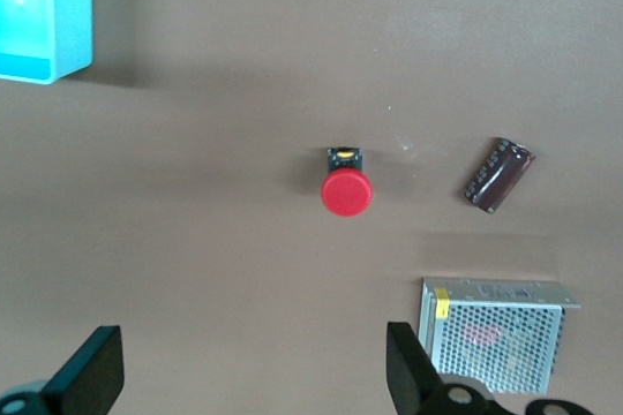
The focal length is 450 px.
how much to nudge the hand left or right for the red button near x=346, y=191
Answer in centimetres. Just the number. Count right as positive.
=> 5.6
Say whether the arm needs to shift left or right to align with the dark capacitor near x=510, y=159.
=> right
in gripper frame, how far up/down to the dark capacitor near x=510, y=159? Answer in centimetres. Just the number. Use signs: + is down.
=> -4.9
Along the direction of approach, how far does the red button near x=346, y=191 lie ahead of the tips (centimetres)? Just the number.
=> 17.6
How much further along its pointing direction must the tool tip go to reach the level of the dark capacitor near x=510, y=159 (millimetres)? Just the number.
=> 211
